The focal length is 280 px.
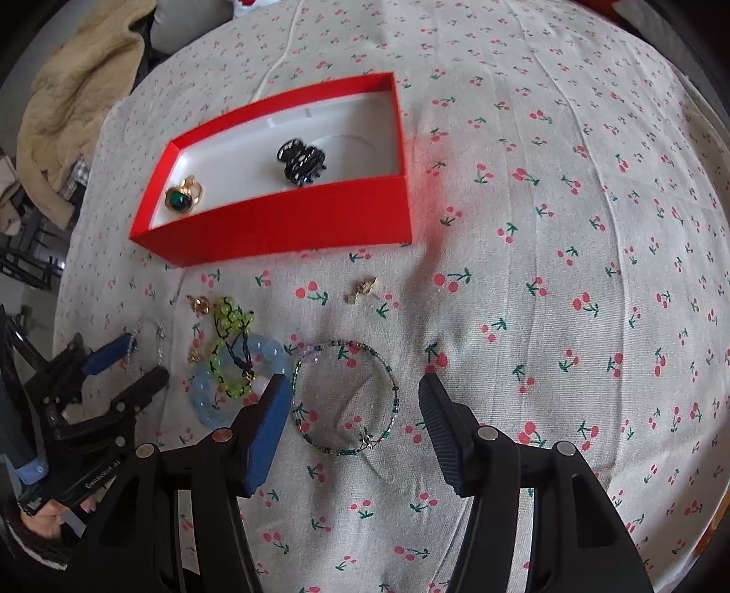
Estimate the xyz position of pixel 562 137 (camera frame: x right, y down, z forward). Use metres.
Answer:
(0.153, -0.127, 0.138)

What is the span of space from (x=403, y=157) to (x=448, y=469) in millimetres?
114

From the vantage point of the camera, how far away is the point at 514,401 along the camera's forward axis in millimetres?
117

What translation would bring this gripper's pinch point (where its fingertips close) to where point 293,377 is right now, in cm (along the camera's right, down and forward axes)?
(-3.7, 0.2, 2.0)

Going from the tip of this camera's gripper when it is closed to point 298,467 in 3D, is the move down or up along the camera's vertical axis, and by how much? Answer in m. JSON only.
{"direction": "down", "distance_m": 0.049}

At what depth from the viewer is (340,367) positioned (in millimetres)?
144

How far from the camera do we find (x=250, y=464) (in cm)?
6.5

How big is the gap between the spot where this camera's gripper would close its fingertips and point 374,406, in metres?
0.014

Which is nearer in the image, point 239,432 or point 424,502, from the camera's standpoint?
point 239,432

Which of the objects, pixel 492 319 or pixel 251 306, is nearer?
pixel 492 319

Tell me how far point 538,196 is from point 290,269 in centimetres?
15.7

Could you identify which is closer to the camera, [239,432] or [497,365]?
[239,432]

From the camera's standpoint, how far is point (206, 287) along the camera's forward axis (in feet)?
0.582

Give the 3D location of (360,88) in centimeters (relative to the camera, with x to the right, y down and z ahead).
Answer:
(0.2, -13.6, 13.4)

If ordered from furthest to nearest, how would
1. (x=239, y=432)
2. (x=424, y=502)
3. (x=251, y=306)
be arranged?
(x=251, y=306) → (x=424, y=502) → (x=239, y=432)

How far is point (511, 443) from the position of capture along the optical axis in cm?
6.4

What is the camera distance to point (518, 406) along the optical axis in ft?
0.378

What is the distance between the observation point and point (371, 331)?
5.74 inches

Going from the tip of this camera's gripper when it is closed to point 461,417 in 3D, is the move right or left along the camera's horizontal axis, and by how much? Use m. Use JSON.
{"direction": "right", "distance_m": 0.032}

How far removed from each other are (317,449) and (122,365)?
20.7cm

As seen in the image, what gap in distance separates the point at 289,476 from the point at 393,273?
0.413 ft

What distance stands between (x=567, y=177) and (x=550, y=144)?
1.24 inches

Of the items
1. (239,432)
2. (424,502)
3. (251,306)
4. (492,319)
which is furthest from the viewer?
(251,306)

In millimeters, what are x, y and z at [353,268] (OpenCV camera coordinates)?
(-2, -22, 155)

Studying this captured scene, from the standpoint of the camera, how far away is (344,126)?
0.471ft

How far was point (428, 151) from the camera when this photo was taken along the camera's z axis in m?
0.162

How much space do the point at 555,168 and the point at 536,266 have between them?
8.0cm
